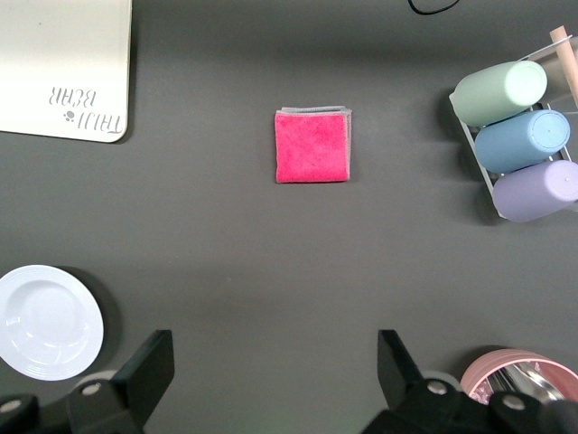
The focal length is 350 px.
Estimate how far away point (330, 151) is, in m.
0.570
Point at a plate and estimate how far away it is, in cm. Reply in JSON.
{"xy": [51, 318], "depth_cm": 65.9}
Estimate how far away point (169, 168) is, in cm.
60.8
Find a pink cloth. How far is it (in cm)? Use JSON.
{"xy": [312, 136], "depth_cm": 56.9}
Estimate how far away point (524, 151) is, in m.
0.439
